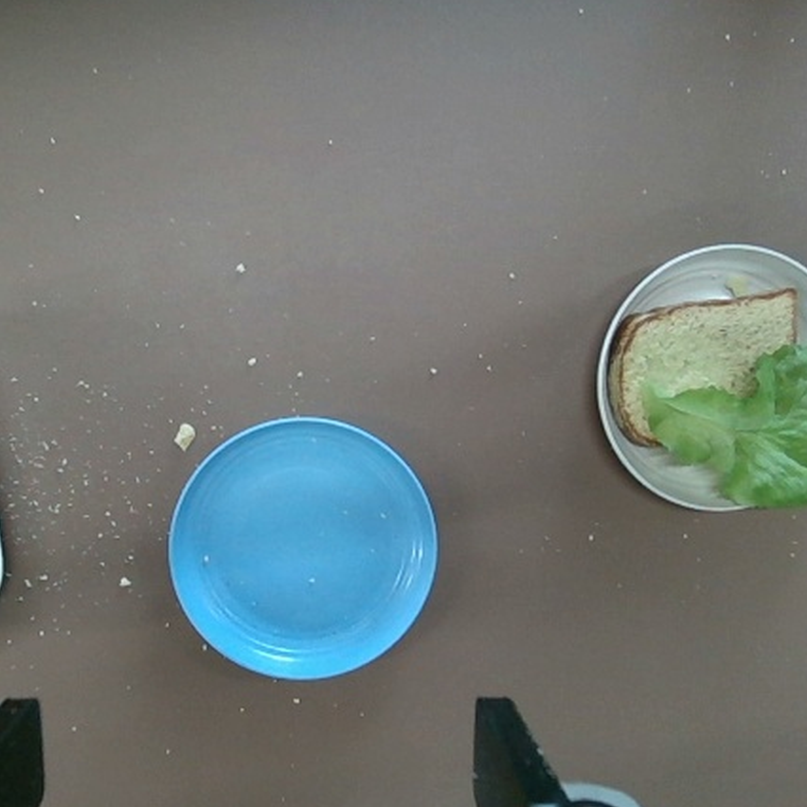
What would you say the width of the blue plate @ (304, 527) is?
Around 19.7 centimeters across.
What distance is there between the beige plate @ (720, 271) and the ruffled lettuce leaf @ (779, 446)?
They're about 13.6 centimeters apart.
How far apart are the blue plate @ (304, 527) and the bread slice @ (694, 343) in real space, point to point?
I get 32.0 centimeters.
